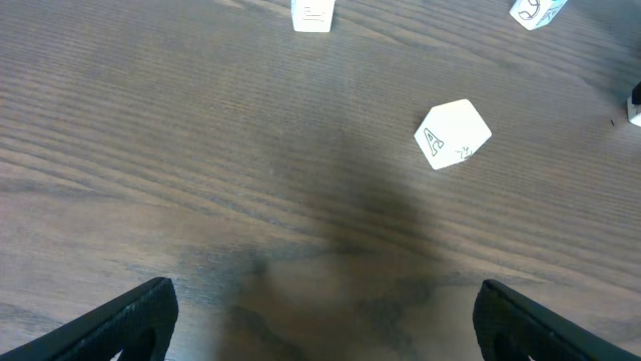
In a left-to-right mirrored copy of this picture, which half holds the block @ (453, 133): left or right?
left
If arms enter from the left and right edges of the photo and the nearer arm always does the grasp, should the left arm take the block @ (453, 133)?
no
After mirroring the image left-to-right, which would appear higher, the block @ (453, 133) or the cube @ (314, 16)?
the cube
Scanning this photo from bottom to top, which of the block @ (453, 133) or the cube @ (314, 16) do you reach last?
the cube
